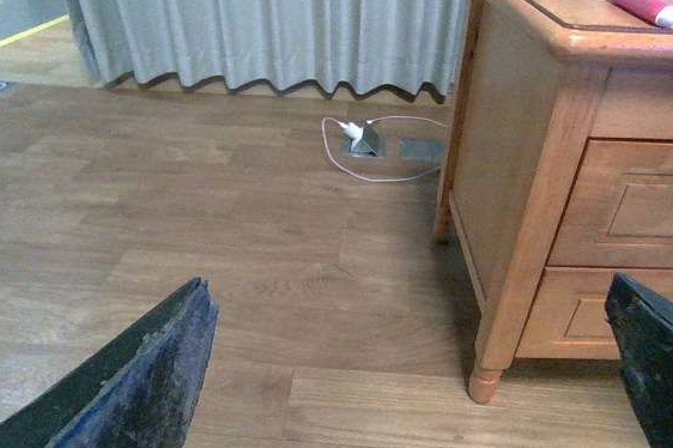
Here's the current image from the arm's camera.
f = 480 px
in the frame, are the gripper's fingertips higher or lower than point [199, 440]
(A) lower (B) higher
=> B
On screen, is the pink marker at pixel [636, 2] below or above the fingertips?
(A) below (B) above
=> B
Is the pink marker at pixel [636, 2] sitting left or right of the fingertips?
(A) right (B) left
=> A
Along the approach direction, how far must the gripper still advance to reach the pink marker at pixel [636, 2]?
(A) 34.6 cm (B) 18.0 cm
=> A
